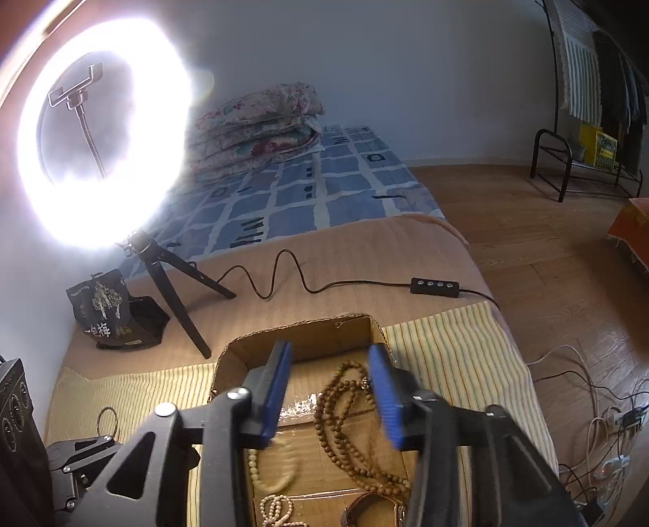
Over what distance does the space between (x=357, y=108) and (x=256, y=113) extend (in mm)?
719

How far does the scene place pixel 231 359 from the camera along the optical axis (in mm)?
252

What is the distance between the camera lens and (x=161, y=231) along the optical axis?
754 mm

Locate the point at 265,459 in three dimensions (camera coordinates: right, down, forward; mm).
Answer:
(-64, 186, 206)

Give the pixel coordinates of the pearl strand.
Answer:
[276,511]

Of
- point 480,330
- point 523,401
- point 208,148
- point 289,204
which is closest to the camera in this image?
point 523,401

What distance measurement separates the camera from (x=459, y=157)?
4.440 feet

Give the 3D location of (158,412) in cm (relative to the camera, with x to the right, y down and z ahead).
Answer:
(-5.6, 4.4, 6.1)

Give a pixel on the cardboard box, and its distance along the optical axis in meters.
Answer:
(231, 357), 0.253 meters

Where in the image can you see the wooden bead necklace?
(336, 432)

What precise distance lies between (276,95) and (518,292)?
109.6 centimetres

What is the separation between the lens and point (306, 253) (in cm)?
43.9

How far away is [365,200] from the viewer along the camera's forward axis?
1.849 feet

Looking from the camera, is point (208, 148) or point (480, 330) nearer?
point (480, 330)

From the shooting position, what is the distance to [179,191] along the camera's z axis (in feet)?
3.139

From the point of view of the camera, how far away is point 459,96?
1052 mm

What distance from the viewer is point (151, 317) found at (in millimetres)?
350

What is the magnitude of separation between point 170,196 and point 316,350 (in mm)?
1117

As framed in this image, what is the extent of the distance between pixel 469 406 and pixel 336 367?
0.513 ft

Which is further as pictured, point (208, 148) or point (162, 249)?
point (208, 148)
